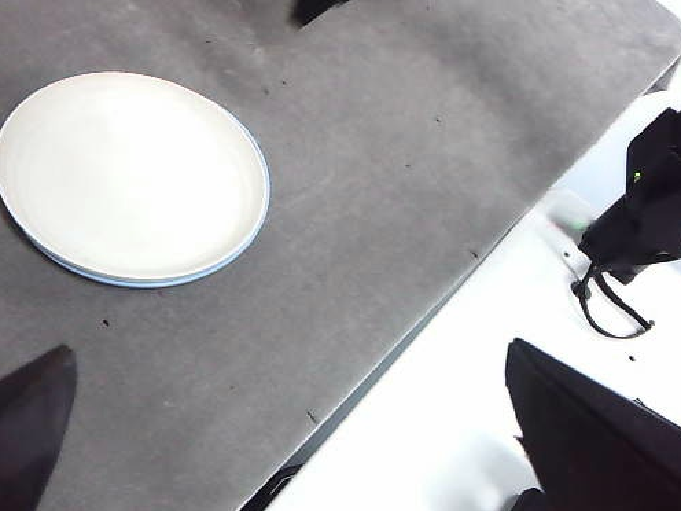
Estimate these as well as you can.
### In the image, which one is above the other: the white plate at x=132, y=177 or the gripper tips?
In the image, the white plate at x=132, y=177 is above the gripper tips.

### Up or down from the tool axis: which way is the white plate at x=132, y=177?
It's down in the gripper's frame.

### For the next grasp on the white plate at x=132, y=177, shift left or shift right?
From what I can see, left.

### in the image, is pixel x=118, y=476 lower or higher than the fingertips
In the image, pixel x=118, y=476 appears lower than the fingertips.

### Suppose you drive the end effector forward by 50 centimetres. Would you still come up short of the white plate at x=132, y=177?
no

